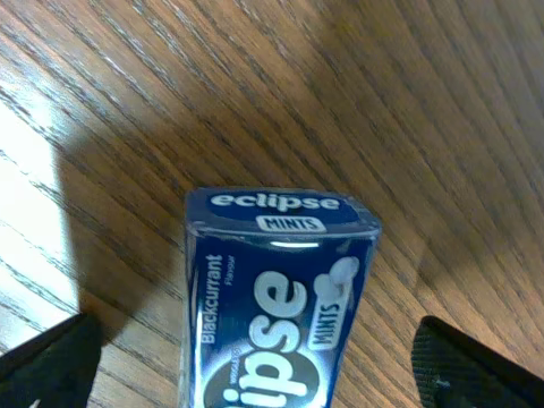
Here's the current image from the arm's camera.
Input: Say whether the surface at [444, 239] is located less than 0.05 m from the camera that shot this. Yes or no?
Output: no
Input: Distance of the surface at [16, 278] from the lens in m?
Output: 0.085
Input: If you stretched a string from the surface at [444, 239] straight to the surface at [263, 83], how long would it be in m?
Output: 0.068
Input: depth of the surface at [440, 330]
(Unit: m)
Output: 0.085
Input: The surface at [516, 316] nearer to the lens than the surface at [316, 116]? Yes or no?
Output: no
Input: I want to know how far the surface at [461, 309] is from the camera. (Unit: m)
Output: 0.118
